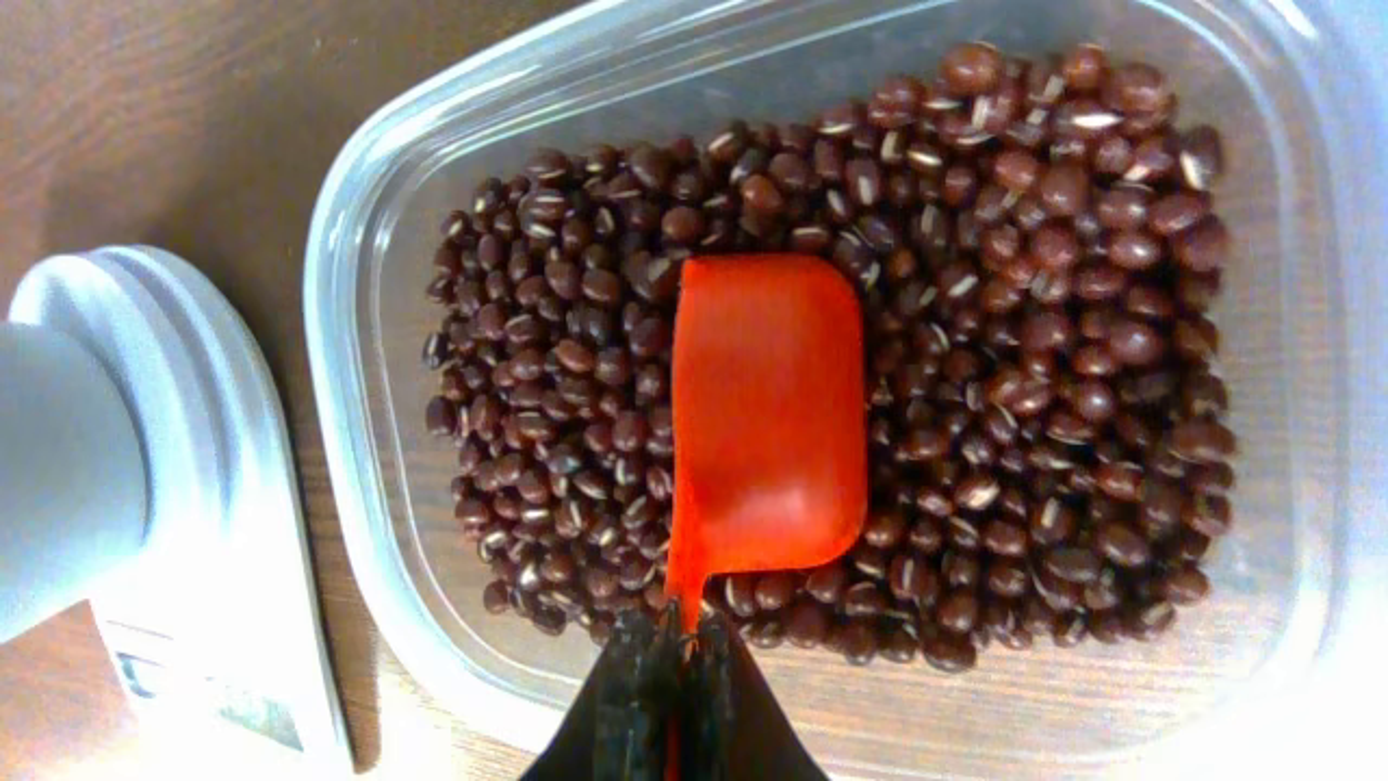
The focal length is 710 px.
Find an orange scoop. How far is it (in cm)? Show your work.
Location: (768, 322)
Edge pixels: (765, 569), (774, 255)
Apparent span = √((774 - 765)² + (569 - 255)²) = 314 px
True span ≈ 4.9 cm
Depth = focal length · true span / apparent span = 710 · 4.9 / 314 = 11.1 cm
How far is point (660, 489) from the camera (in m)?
0.13
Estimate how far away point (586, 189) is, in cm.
12.7
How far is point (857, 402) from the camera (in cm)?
10.9
